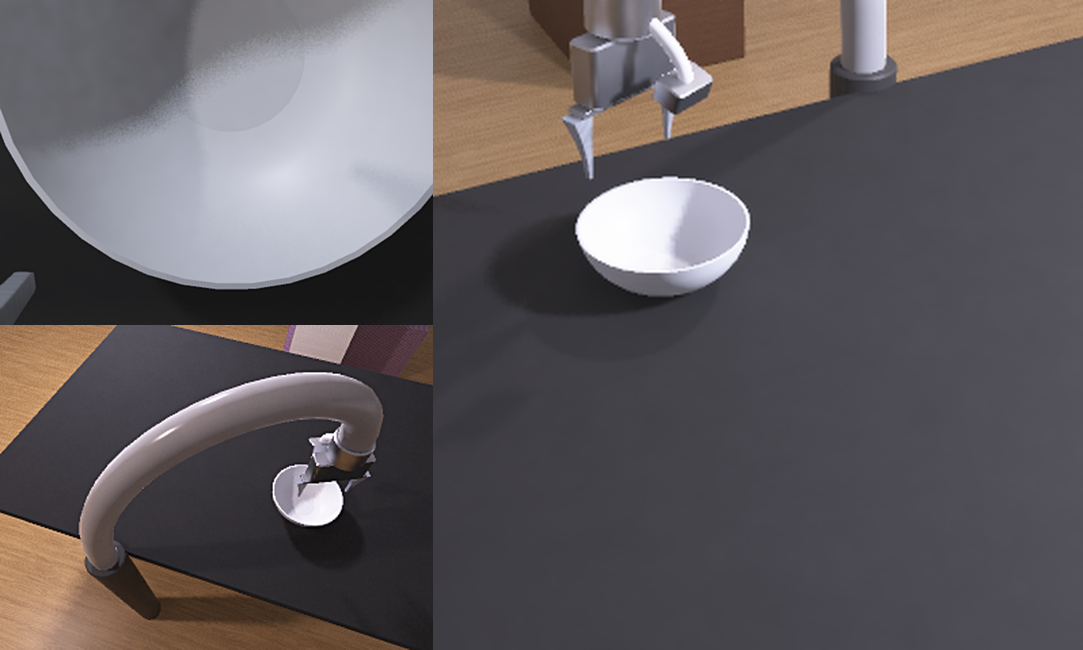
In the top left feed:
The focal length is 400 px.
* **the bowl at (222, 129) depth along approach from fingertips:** 12.0cm
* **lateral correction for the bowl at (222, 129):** left
